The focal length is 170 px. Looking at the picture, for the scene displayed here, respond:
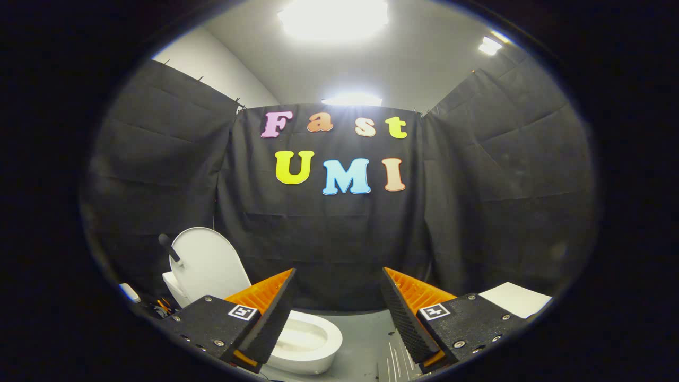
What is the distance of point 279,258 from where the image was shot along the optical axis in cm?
118.2

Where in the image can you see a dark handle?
(168,246)

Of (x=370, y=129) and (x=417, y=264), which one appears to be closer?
(x=417, y=264)

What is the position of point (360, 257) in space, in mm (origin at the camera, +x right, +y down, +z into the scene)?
(117, 511, 1230)

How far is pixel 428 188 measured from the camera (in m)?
1.215

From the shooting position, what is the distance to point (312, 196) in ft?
4.229

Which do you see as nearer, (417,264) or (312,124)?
(417,264)

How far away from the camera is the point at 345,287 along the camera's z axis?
1180 millimetres

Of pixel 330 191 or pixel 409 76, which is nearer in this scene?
pixel 330 191

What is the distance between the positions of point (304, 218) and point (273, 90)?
269.4 cm

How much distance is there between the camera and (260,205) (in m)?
1.226

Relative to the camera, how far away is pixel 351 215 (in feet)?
4.205

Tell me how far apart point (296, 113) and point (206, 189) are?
43.32 inches

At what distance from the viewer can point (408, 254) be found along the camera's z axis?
49.41 inches

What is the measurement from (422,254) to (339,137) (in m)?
1.296

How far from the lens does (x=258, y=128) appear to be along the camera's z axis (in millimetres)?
1331

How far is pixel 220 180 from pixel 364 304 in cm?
166.5

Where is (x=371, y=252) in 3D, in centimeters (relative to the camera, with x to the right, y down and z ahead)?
(19.7, 47.3, 124.3)
